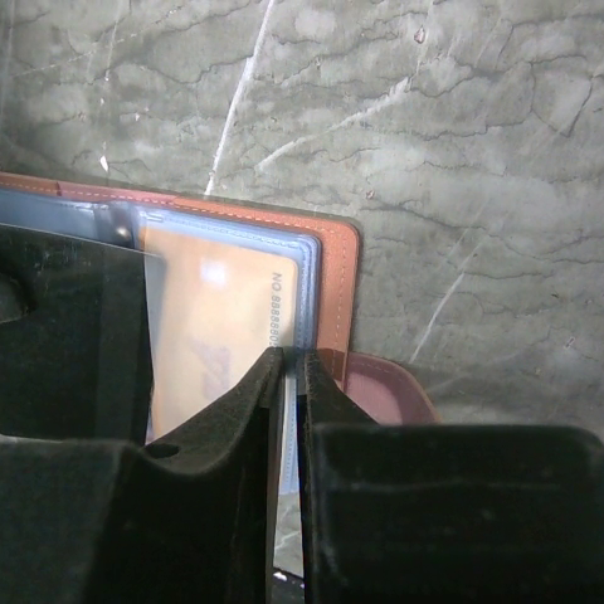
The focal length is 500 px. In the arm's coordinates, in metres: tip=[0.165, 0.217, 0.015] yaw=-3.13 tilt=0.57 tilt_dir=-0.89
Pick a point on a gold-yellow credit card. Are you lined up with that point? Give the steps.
Gold-yellow credit card: pixel (222, 302)
Where the gripper would land: (311, 341)
Gap right in the picture ≈ -0.027 m
Gap up in the picture ≈ 0.012 m
Picture right, in the arm's axes = (cos(yaw), sin(yaw)) = (cos(-3.13), sin(-3.13)) = (-1.000, -0.012)
Picture up, in the arm's axes = (-sin(yaw), cos(yaw)) = (0.012, -1.000)
Move = gap right × picture right + gap up × picture up = -0.027 × (-1.000, -0.012) + 0.012 × (0.012, -1.000) = (0.027, -0.012) m
Goal = tip + move = (0.165, 0.217) + (0.027, -0.012) = (0.192, 0.205) m
Distance to move = √(0.027² + (-0.012)²) = 0.030 m
Lined up (within 0.02 m)? 0.030 ≥ 0.02, so no
